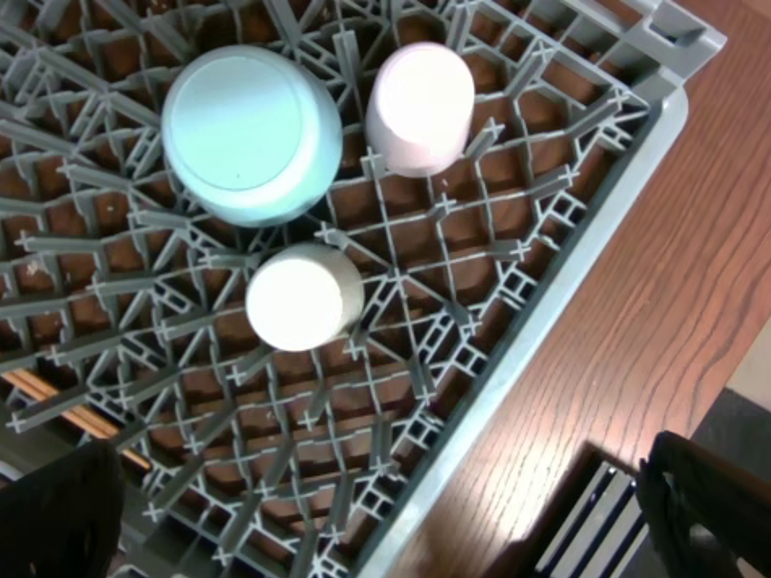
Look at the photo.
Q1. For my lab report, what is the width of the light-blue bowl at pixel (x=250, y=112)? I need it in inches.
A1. Approx. 4.4 inches

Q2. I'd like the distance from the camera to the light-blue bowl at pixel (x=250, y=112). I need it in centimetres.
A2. Approx. 31.8 centimetres

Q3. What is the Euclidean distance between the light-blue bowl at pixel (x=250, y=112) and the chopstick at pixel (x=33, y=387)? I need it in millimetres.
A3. Approx. 284 millimetres

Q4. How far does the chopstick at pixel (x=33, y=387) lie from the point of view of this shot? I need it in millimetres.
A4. Approx. 413 millimetres

